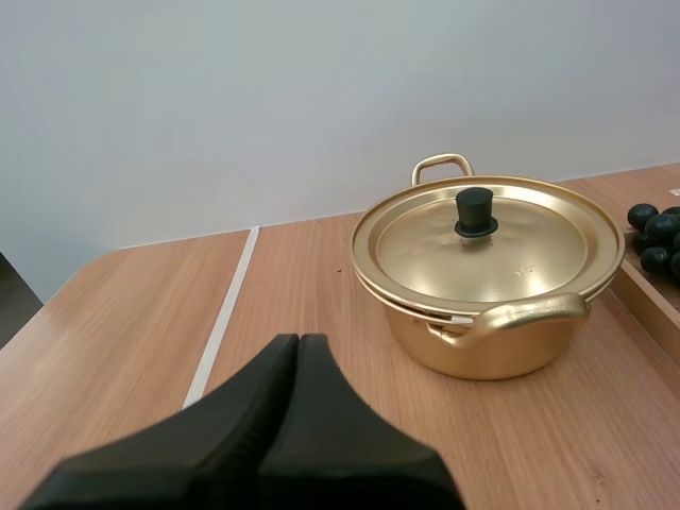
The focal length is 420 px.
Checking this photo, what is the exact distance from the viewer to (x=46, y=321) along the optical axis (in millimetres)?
421

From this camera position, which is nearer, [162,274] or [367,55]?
[367,55]

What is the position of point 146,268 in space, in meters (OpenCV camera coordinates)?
(-0.234, 0.017, 0.478)

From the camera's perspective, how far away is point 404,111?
435 millimetres

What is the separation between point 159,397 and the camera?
30.3 centimetres

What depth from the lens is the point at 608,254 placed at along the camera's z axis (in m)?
0.235

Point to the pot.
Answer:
[499,340]

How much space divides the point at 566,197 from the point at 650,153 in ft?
0.827

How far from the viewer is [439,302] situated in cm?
22.6

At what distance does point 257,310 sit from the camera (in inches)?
14.62

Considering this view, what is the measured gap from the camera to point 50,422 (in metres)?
0.301

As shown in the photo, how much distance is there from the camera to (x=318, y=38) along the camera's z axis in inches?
15.65

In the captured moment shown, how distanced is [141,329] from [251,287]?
4.16 inches

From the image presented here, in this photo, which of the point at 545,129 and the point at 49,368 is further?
the point at 545,129

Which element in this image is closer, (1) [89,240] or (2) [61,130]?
(2) [61,130]

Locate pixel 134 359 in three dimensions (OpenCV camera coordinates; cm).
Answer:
(-17.9, 8.9, 34.4)

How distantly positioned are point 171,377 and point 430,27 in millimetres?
387

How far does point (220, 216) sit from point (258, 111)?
14.1 cm
